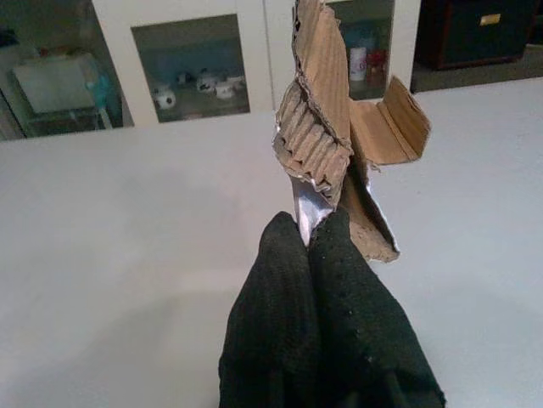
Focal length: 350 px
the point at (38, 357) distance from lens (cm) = 19.1
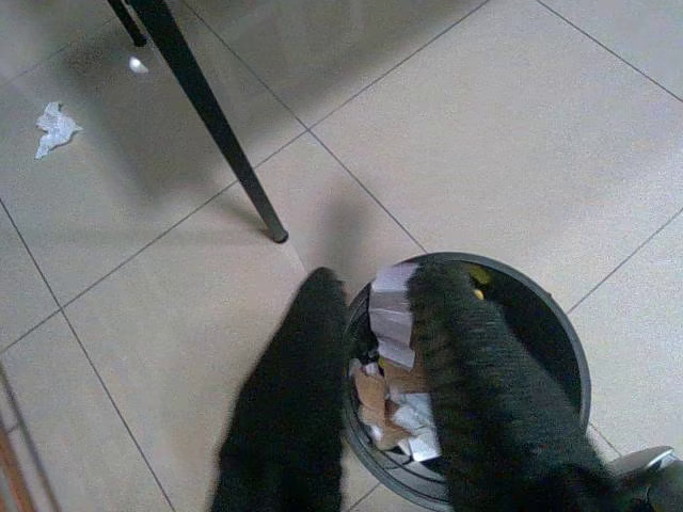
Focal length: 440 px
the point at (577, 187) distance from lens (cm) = 73.0
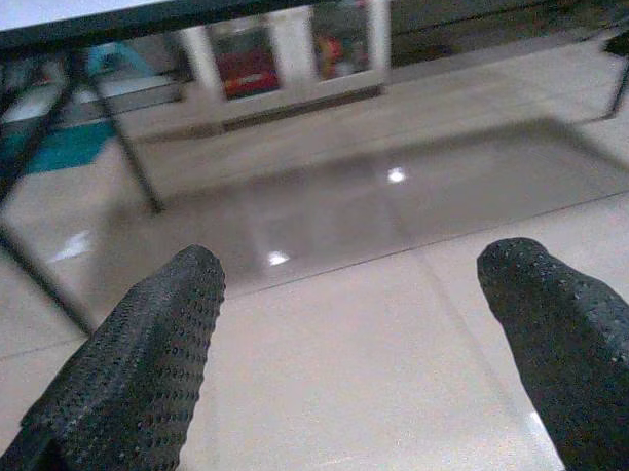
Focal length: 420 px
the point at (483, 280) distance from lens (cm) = 10.0
